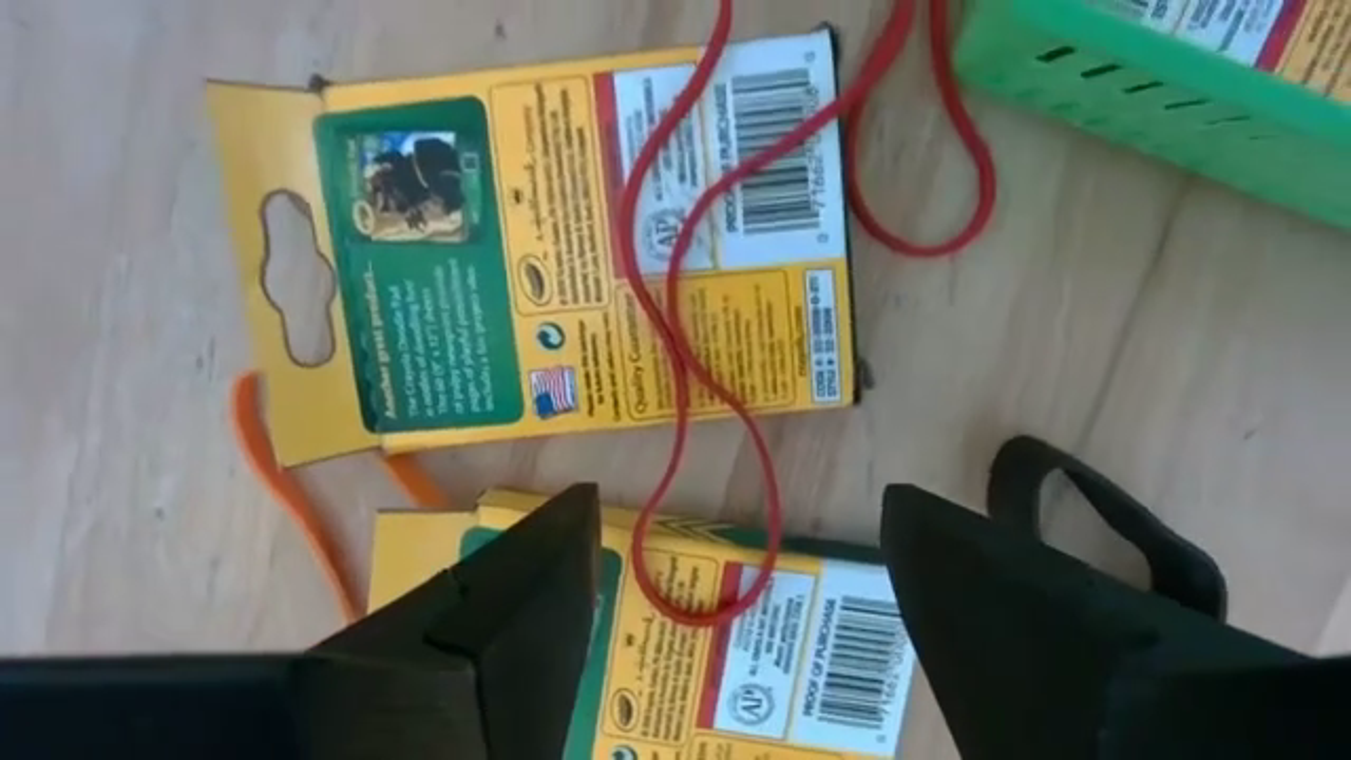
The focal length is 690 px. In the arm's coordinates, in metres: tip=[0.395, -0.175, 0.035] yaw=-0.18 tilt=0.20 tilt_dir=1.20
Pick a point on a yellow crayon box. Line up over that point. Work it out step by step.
Yellow crayon box: at (452, 172)
Where the gripper would land: (724, 453)
Error right in the picture ~ -0.051 m
Error up in the picture ~ 0.056 m
Picture right, in the arm's axes = (cos(yaw), sin(yaw)) = (cos(-0.18), sin(-0.18)) = (0.984, -0.179)
Picture up, in the arm's axes = (-sin(yaw), cos(yaw)) = (0.179, 0.984)
Move = error right * picture right + error up * picture up = -0.051 * (0.984, -0.179) + 0.056 * (0.179, 0.984) = (-0.040, 0.064) m
Goal = tip + move = (0.395, -0.175) + (-0.040, 0.064) = (0.355, -0.111) m
Length of the move = sqrt((-0.040)**2 + 0.064**2) = 0.075 m
Lined up before the move (within 0.02 m)? 0.075 >= 0.02, so no
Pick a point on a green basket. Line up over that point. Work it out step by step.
Green basket: at (1155, 93)
Where the gripper would land: (724, 453)
Error right in the picture ~ 0.056 m
Error up in the picture ~ 0.061 m
Picture right, in the arm's axes = (cos(yaw), sin(yaw)) = (cos(-0.18), sin(-0.18)) = (0.984, -0.179)
Picture up, in the arm's axes = (-sin(yaw), cos(yaw)) = (0.179, 0.984)
Move = error right * picture right + error up * picture up = 0.056 * (0.984, -0.179) + 0.061 * (0.179, 0.984) = (0.066, 0.050) m
Goal = tip + move = (0.395, -0.175) + (0.066, 0.050) = (0.461, -0.125) m
Length of the move = sqrt(0.066**2 + 0.050**2) = 0.083 m
Lined up before the move (within 0.02 m)? 0.083 >= 0.02, so no
